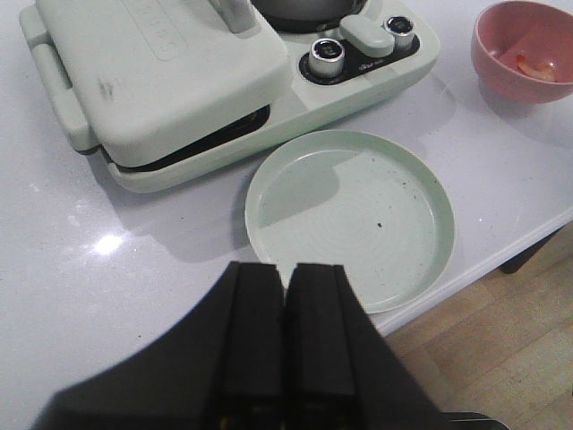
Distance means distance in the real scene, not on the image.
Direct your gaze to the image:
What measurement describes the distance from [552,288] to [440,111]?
0.98 meters

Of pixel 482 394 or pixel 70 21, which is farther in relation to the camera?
pixel 482 394

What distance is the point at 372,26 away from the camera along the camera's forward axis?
404mm

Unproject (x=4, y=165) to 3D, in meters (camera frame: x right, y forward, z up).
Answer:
(-0.269, 0.421, 0.028)

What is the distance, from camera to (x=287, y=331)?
0.09m

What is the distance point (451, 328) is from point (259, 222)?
0.93m

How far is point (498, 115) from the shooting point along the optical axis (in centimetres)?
48.4

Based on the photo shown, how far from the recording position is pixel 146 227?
392 millimetres

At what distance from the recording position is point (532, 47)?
512 mm

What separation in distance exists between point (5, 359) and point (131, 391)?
13.27 inches

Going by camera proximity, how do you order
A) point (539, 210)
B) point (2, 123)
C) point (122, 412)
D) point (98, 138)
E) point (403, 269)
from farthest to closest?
1. point (2, 123)
2. point (539, 210)
3. point (403, 269)
4. point (98, 138)
5. point (122, 412)

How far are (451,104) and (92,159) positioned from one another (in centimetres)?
38.1

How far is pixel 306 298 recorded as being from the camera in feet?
0.32

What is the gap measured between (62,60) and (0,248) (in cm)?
16.8

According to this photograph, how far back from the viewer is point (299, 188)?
0.41m

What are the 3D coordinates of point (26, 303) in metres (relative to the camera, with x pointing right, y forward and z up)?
(-0.208, 0.352, -0.086)

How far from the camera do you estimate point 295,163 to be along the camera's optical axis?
1.405 feet

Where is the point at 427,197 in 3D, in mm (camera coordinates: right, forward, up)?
(132, 414, -2)

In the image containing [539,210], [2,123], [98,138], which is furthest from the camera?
[2,123]

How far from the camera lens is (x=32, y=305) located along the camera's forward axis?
1.154ft

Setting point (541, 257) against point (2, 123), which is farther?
point (541, 257)

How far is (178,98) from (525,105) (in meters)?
0.38

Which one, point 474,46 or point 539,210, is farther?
point 474,46
